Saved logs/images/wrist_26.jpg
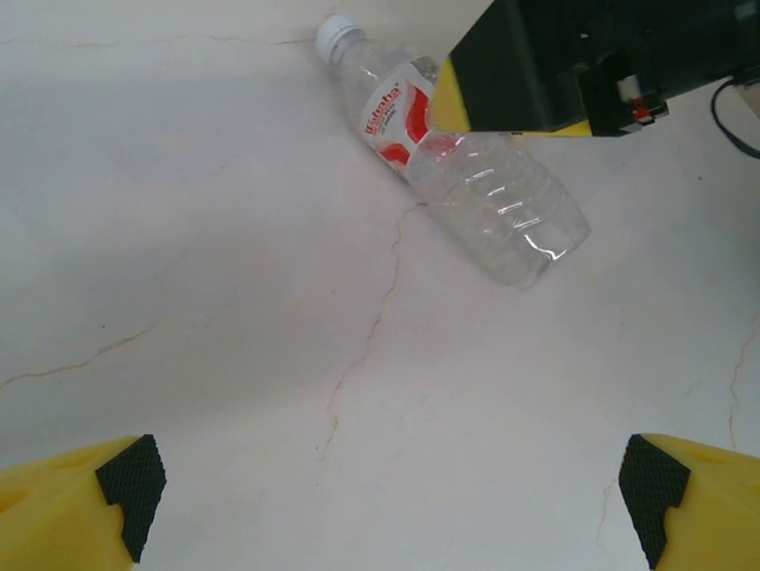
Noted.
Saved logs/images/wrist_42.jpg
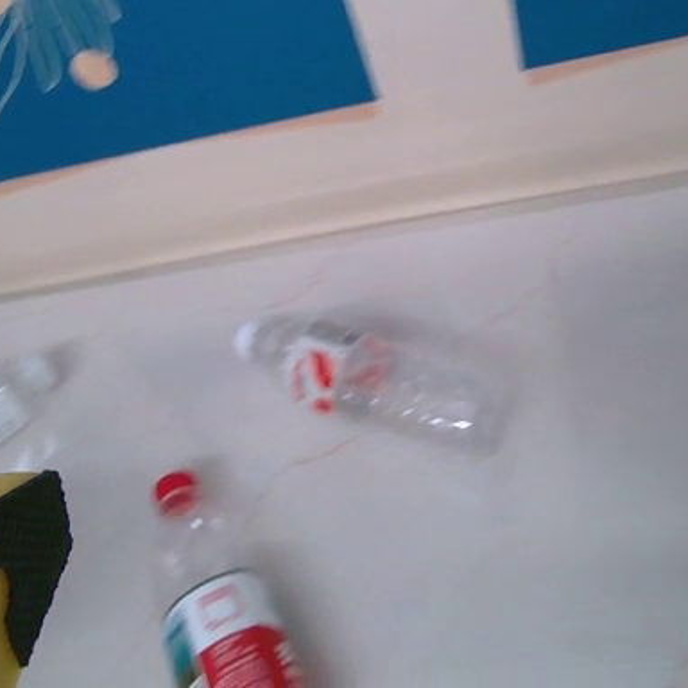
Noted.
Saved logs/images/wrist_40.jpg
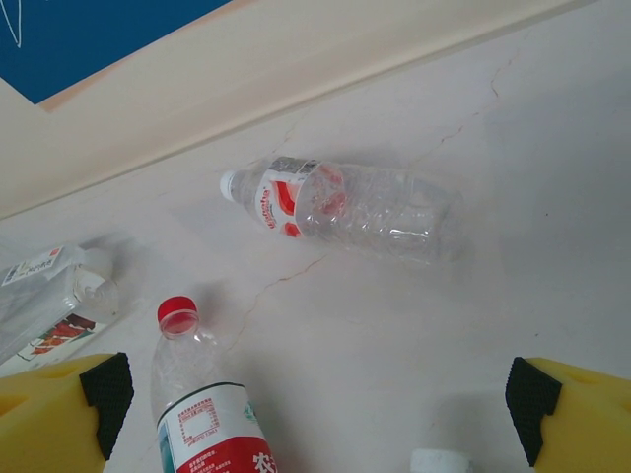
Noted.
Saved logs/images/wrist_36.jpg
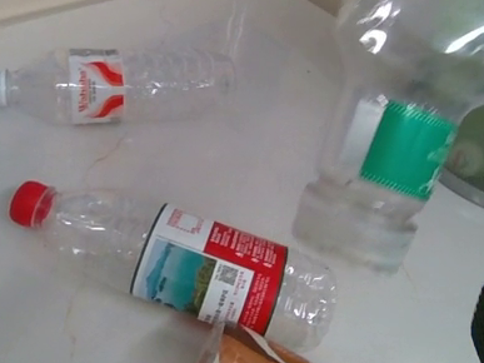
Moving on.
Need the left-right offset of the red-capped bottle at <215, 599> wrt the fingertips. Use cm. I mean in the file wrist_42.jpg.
11.1 centimeters to the left
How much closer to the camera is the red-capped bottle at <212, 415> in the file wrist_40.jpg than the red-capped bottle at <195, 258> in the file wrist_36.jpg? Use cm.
7.9 centimeters
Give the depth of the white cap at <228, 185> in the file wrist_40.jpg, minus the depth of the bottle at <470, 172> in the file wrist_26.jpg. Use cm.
6.6 centimeters
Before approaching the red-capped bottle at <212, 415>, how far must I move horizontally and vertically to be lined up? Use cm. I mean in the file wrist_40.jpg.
6.4 centimeters to the left; 13.0 centimeters down
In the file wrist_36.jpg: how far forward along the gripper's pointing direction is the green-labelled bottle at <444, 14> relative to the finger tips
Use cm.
about 8.0 centimeters
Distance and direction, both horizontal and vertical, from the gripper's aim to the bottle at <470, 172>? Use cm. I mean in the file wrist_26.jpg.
5.6 centimeters to the right; 0.6 centimeters up
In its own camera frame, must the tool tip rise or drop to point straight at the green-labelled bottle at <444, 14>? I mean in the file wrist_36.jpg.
up
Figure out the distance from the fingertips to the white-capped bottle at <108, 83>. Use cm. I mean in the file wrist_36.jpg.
about 35.7 centimeters
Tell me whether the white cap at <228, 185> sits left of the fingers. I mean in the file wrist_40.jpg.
yes
